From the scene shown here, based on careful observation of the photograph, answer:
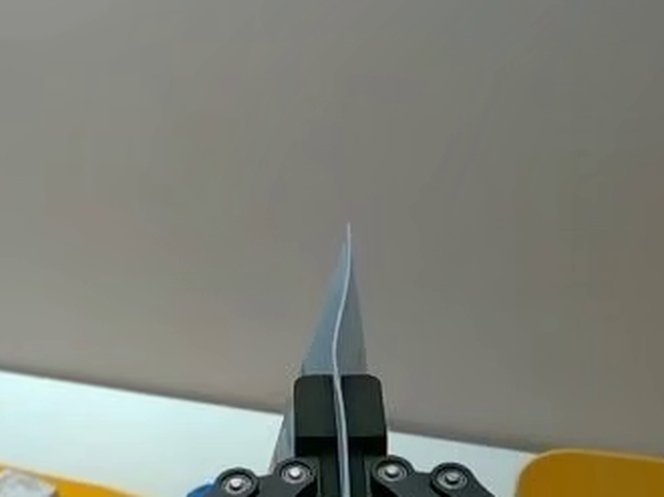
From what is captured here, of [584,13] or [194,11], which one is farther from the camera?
[194,11]

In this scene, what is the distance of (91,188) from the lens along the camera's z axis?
1.876 ft

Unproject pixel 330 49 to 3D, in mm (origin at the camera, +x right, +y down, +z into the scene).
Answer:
(-1, -122, 493)

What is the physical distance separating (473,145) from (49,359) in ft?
1.29

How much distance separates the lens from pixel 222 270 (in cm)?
58.1

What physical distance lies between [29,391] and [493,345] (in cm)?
37.7

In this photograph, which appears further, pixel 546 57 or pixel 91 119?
pixel 91 119

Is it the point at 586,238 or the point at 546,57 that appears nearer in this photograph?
the point at 546,57

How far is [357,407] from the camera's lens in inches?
6.56

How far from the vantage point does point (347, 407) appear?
6.55 inches

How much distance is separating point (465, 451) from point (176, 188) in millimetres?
286

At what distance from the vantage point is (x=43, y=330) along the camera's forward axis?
64.2cm

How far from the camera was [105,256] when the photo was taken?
0.60 m

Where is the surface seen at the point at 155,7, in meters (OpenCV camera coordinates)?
(-0.111, -0.152, 0.503)

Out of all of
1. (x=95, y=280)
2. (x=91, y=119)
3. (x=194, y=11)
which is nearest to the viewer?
(x=194, y=11)

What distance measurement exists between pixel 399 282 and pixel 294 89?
0.15m

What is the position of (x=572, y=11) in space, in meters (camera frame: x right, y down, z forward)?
(0.135, -0.133, 0.455)

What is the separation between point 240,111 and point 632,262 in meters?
0.27

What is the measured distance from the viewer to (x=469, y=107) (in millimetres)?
491

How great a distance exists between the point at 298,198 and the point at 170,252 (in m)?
0.11

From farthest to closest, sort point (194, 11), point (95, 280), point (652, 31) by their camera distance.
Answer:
point (95, 280) → point (194, 11) → point (652, 31)

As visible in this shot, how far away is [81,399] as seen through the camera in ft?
2.07

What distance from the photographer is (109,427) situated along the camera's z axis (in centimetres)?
60.3
